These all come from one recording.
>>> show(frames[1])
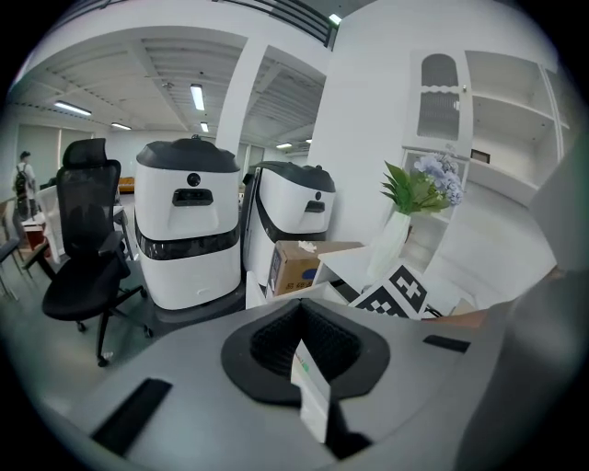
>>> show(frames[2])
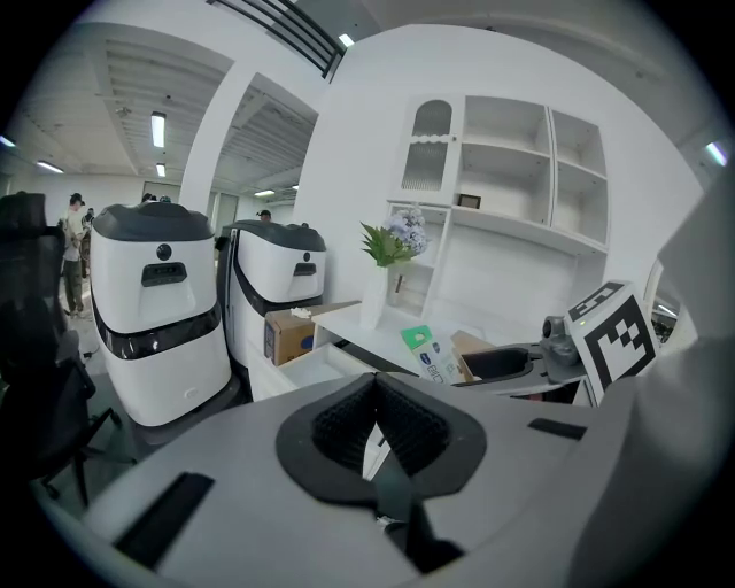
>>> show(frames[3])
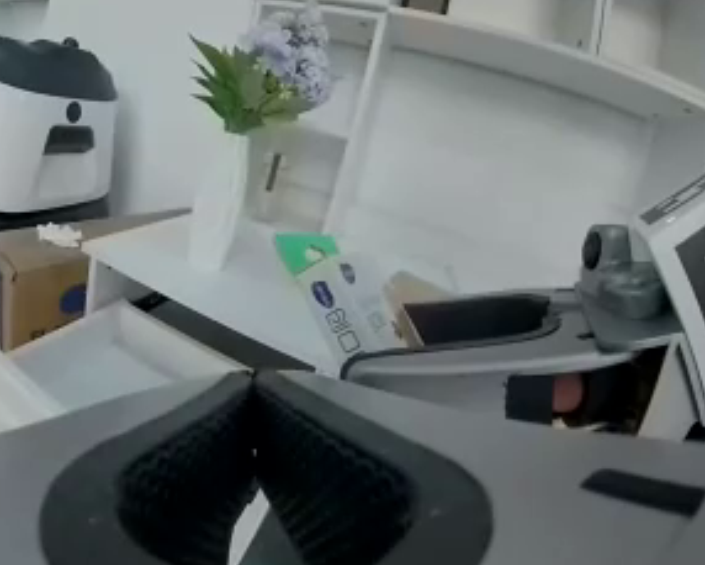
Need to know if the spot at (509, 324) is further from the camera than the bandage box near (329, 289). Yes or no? yes
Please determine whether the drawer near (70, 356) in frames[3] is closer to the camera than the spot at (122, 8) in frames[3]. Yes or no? yes
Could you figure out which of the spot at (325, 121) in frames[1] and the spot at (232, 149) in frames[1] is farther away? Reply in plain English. Between the spot at (232, 149) in frames[1] and the spot at (325, 121) in frames[1], the one that lies farther from the camera is the spot at (325, 121) in frames[1].
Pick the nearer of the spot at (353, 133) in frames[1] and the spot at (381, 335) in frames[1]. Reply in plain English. Depth-wise, of the spot at (353, 133) in frames[1] and the spot at (381, 335) in frames[1], the nearer is the spot at (381, 335) in frames[1].
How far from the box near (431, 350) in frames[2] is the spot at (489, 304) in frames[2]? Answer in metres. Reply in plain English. The Euclidean distance from the spot at (489, 304) in frames[2] to the box near (431, 350) in frames[2] measures 0.845m.
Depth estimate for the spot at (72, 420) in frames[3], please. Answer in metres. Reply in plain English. The spot at (72, 420) in frames[3] sits 0.072m from the camera.
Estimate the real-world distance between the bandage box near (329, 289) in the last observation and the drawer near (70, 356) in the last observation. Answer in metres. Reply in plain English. The segment joining the bandage box near (329, 289) in the last observation and the drawer near (70, 356) in the last observation has a length of 0.522m.
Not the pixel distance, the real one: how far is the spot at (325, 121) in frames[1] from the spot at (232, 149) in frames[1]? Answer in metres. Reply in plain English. distance from the spot at (325, 121) in frames[1] to the spot at (232, 149) in frames[1] is roughly 0.978m
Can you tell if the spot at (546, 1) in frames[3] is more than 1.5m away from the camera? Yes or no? no
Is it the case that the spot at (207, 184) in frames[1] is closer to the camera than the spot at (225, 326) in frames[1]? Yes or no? no
